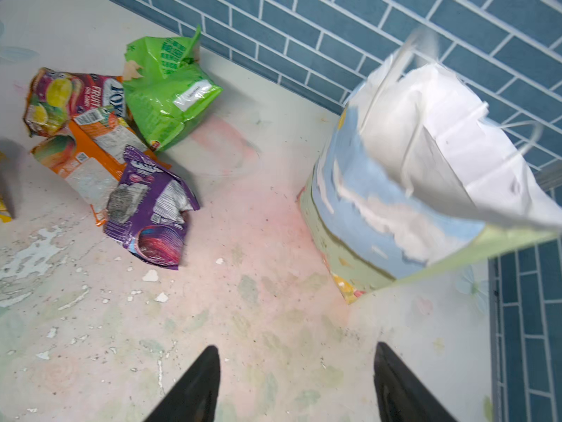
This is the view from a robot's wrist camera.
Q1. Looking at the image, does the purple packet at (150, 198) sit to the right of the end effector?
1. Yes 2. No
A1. 2. No

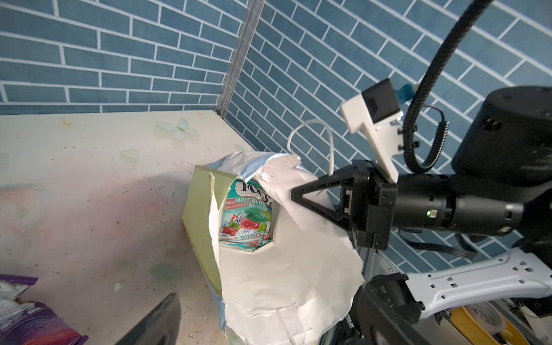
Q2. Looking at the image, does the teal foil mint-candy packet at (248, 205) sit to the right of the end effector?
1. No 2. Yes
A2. 1. No

